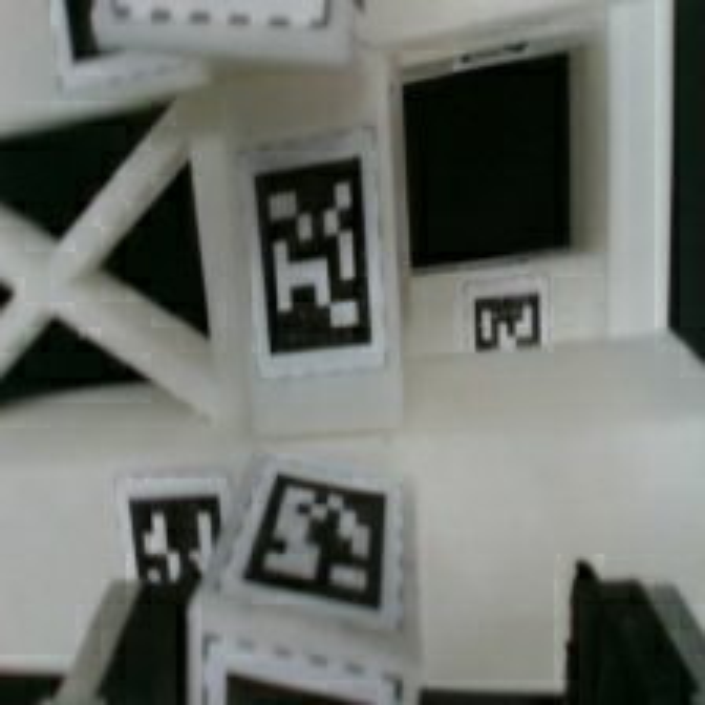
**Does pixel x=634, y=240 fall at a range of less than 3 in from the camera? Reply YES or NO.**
NO

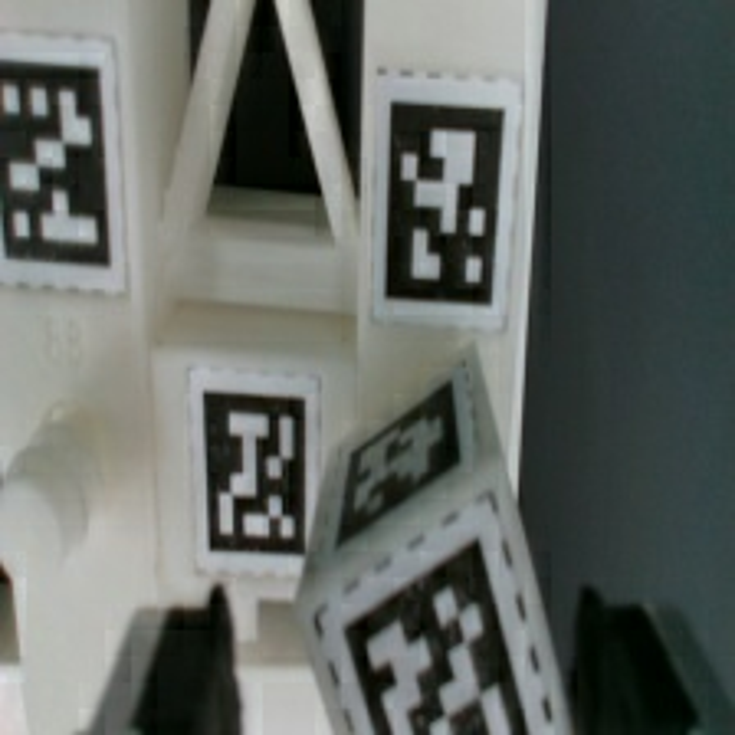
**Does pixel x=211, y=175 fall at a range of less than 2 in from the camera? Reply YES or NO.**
NO

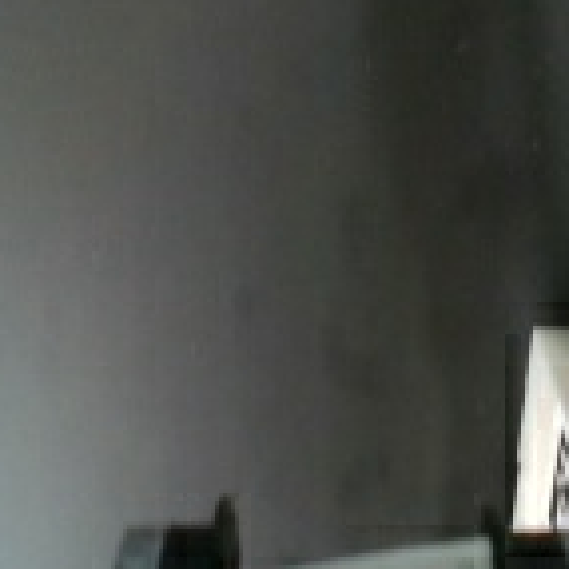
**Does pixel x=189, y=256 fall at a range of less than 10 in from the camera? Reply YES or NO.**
YES

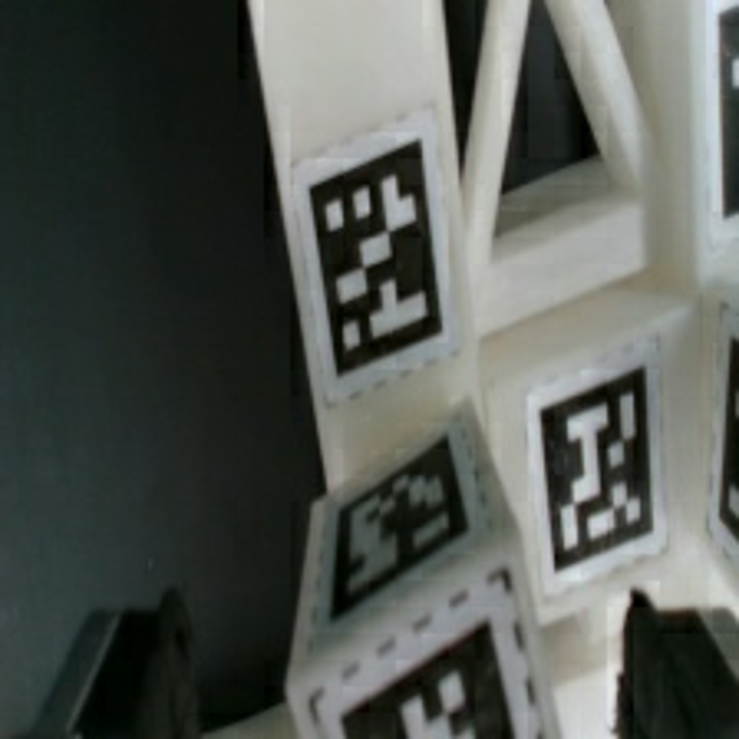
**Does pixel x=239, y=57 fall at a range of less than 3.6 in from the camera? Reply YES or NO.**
NO

